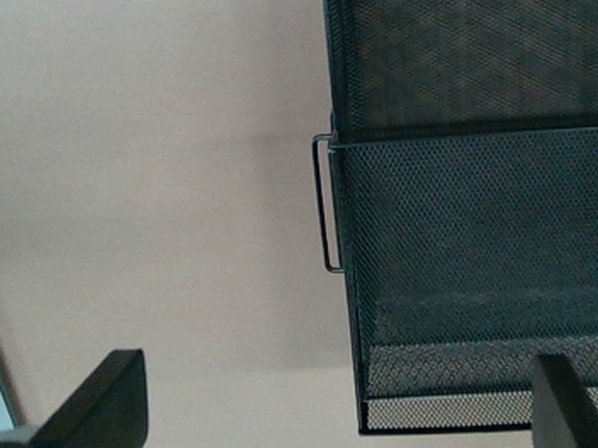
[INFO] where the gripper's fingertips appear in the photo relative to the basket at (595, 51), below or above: below
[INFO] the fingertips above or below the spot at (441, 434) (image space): above
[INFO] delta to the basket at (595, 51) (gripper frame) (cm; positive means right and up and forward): (17.2, 8.1, 35.0)
